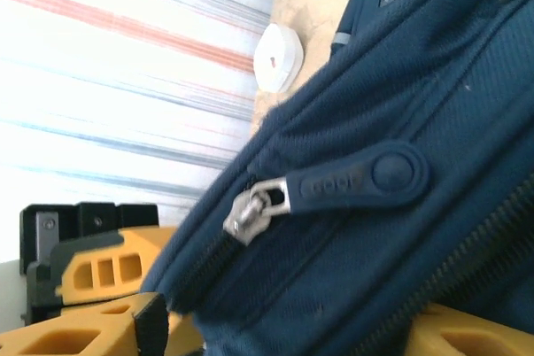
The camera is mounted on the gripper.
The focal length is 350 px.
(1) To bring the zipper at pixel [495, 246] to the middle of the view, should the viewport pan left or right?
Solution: right
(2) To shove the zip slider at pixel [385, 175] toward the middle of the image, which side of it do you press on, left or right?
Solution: right
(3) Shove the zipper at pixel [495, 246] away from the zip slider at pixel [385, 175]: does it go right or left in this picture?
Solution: right
